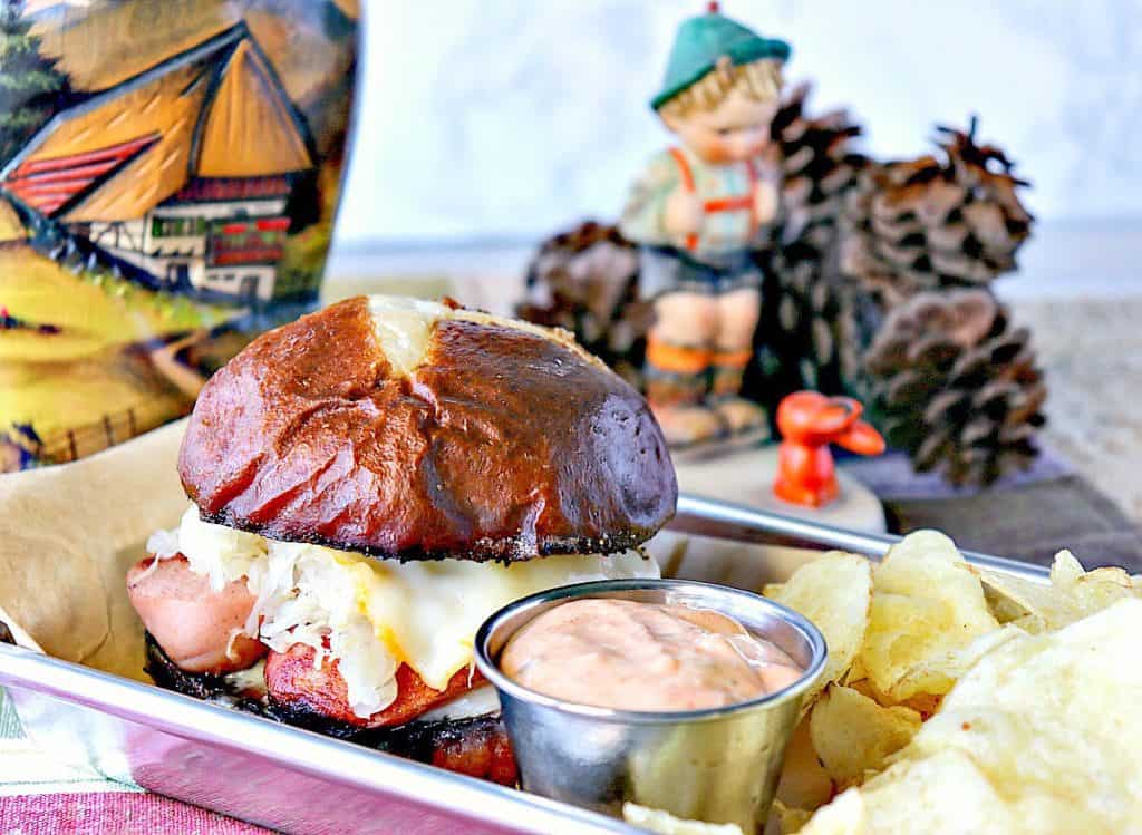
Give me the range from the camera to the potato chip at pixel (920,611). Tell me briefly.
Approximately 0.414 m.
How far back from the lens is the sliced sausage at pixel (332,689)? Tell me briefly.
It's 0.393 m away.
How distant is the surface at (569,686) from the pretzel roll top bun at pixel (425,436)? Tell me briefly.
I'd say 0.065 m.
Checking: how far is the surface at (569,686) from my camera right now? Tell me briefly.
Looks like 0.351 m.
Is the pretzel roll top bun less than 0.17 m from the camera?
No
